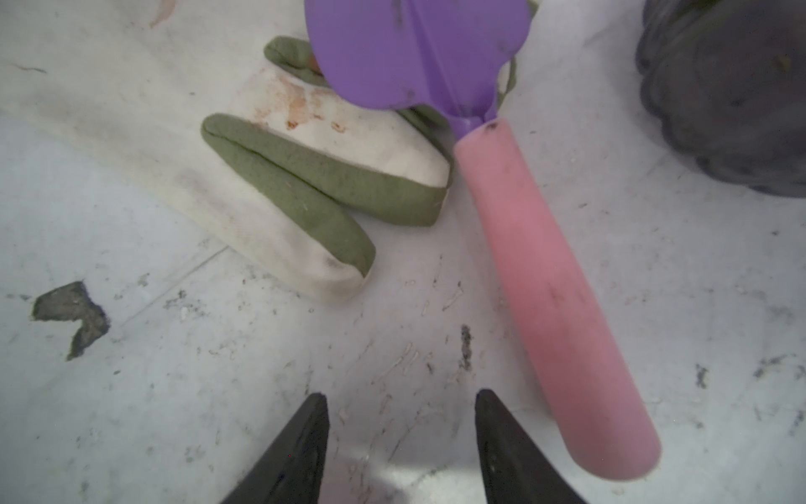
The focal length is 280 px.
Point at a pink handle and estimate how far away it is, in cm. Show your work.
Pixel: (577, 361)
Endpoints: (473, 131), (628, 478)
Span in pixels = √((628 − 473)² + (478 − 131)²) = 380 px
Real span ≈ 10.0 cm
Distance = focal length × real span / span in pixels = 280 × 10.0 / 380 = 7.4 cm
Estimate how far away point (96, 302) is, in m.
0.11
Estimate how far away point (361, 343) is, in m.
0.11
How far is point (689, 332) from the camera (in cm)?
10.3
